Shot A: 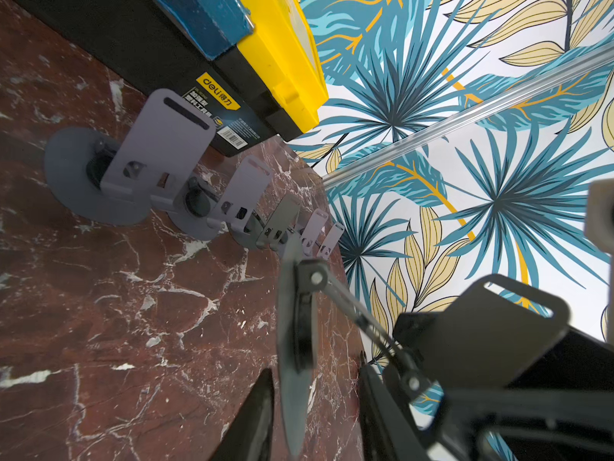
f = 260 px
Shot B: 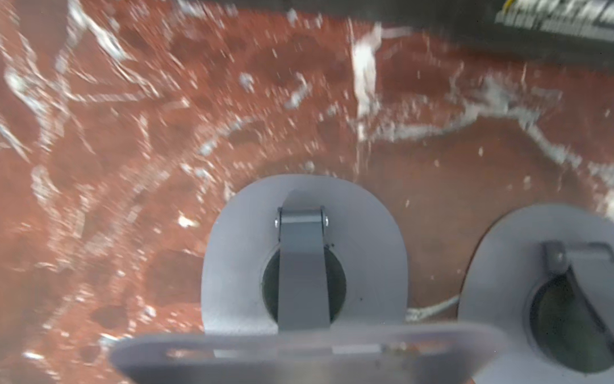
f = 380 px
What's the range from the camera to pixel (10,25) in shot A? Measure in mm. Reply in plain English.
Roughly 209mm from the viewpoint.
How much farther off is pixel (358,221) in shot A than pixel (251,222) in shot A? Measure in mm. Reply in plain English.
467mm farther.
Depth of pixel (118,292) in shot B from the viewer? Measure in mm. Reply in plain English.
169mm from the camera.
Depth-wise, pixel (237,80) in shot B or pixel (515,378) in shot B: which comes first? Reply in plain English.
The closer one is pixel (515,378) in shot B.
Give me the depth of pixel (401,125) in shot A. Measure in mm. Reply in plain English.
757mm, roughly.
